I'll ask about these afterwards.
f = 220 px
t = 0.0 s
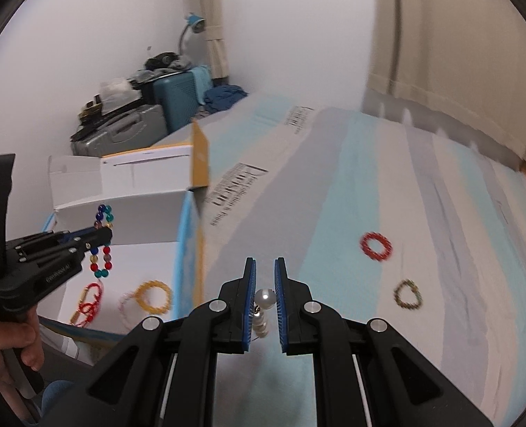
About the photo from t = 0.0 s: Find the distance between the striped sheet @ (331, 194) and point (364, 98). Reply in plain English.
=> The direct distance between the striped sheet @ (331, 194) and point (364, 98) works out to 0.795 m.
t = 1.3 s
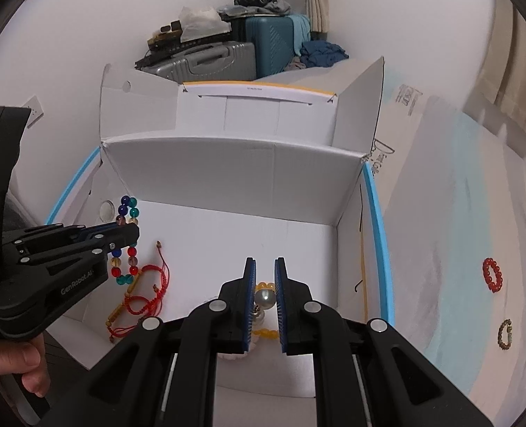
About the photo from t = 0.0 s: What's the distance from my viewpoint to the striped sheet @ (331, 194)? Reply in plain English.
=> The striped sheet @ (331, 194) has a depth from the camera of 0.521 m.
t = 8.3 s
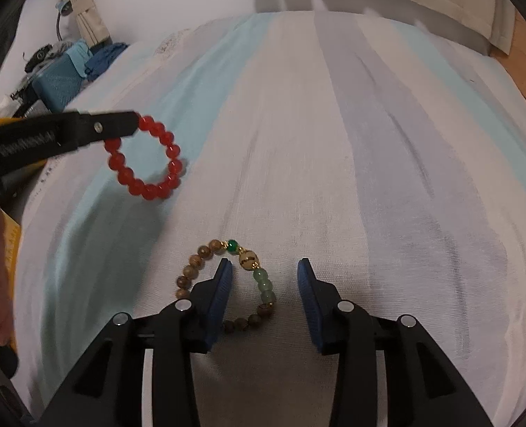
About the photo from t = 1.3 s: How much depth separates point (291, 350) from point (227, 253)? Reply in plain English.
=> How much farther point (227, 253) is than point (291, 350) from the camera: 0.201 m.
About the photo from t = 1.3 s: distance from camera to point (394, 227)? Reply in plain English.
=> Point (394, 227) is at a depth of 0.283 m.
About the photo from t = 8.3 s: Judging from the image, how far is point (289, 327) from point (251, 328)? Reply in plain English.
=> Measured in 3D, the distance from point (289, 327) to point (251, 328) is 0.021 m.
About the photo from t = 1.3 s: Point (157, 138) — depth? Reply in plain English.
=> Along the camera's viewing axis, point (157, 138) is 0.216 m out.
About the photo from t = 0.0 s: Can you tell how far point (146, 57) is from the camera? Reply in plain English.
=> Point (146, 57) sits 0.825 m from the camera.
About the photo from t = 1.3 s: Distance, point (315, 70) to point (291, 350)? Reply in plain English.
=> Measured point to point, point (315, 70) and point (291, 350) are 1.006 m apart.
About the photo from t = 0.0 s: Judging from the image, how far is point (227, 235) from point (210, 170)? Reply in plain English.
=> Taking depth into account, point (227, 235) and point (210, 170) are 0.283 m apart.
